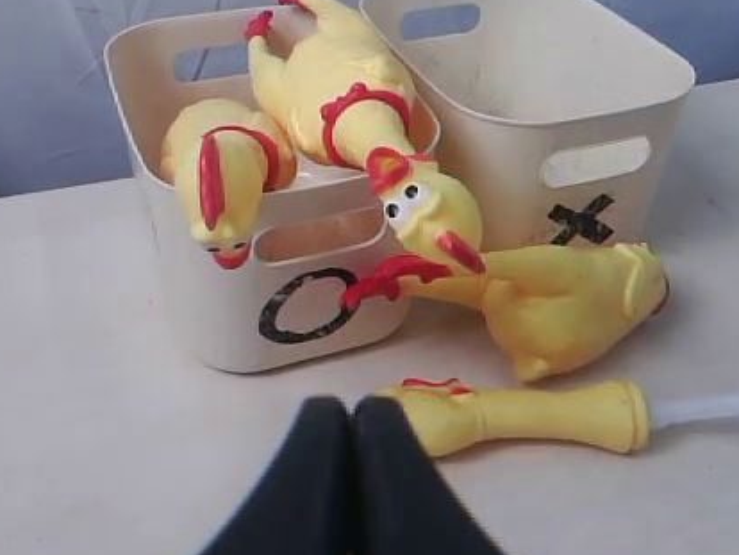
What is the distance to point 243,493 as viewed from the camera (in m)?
0.494

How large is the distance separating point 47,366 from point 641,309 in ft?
1.243

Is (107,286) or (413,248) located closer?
(413,248)

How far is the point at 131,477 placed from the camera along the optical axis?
50.0cm

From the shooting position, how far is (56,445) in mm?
515

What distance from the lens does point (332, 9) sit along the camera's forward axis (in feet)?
1.909

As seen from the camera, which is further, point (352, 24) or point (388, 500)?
point (352, 24)

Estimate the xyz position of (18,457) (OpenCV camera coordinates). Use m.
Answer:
(-0.201, 0.103, 0.508)

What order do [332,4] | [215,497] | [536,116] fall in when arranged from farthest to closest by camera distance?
[536,116] > [332,4] > [215,497]

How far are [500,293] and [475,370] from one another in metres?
0.060

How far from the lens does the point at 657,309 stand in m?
0.593

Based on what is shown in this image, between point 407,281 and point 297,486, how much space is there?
434 mm

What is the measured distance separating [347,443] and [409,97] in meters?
0.417

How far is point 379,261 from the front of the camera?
0.525 meters

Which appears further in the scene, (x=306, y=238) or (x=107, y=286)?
(x=107, y=286)

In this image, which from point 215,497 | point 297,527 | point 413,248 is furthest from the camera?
point 215,497

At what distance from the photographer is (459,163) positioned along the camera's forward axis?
1.857 ft

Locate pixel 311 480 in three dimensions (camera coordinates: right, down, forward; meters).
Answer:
(-0.006, 0.021, 0.093)

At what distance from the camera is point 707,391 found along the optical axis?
0.565m

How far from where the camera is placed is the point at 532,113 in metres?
0.755

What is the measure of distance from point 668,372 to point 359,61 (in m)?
0.281

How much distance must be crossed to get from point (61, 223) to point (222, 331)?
0.226m

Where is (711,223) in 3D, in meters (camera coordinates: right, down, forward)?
(0.270, -0.043, 0.706)
